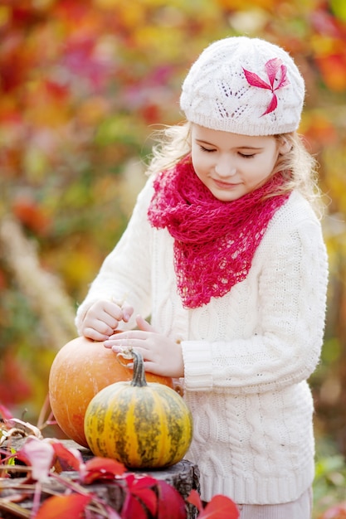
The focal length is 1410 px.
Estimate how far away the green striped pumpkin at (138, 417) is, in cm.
212.2
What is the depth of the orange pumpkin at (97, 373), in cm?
229.5
